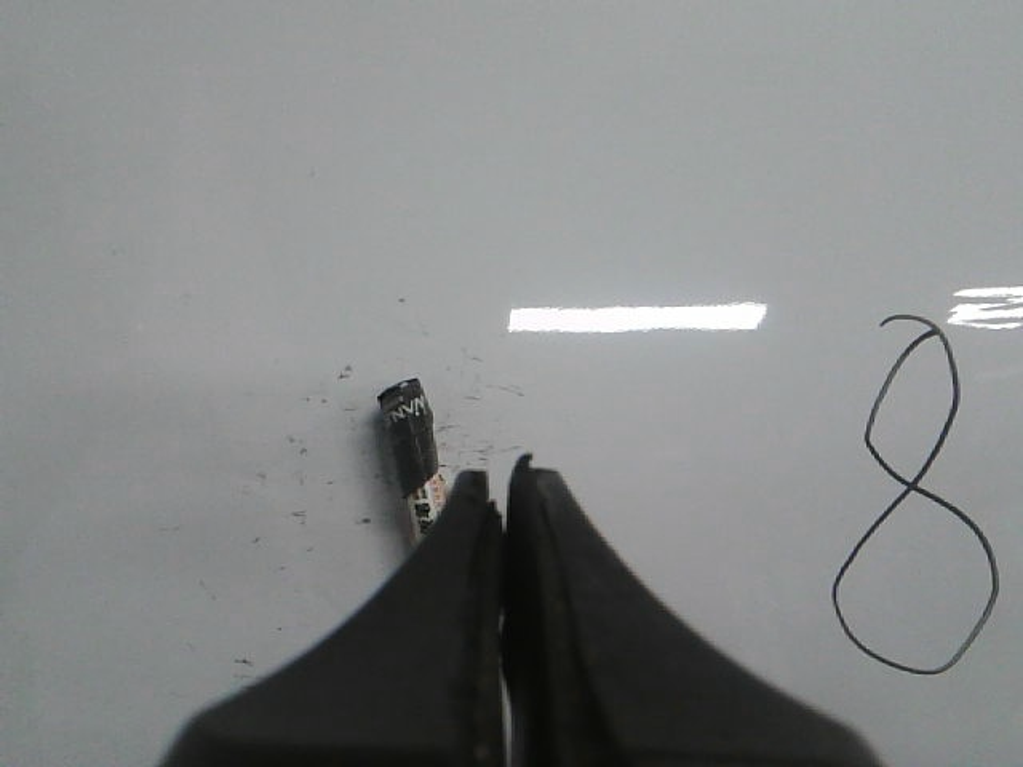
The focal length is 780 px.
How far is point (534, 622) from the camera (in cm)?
9.2
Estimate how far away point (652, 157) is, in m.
0.365
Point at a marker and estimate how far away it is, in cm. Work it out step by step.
Location: (406, 411)
Edge pixels: (397, 464), (437, 454)
Apparent size = sqrt((437 - 397)**2 + (464 - 454)**2) = 41 px
Real size ~ 1.8 cm
Depth = focal length * real size / apparent size = 780 * 1.8 / 41 = 34.2 cm
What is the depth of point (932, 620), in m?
0.376
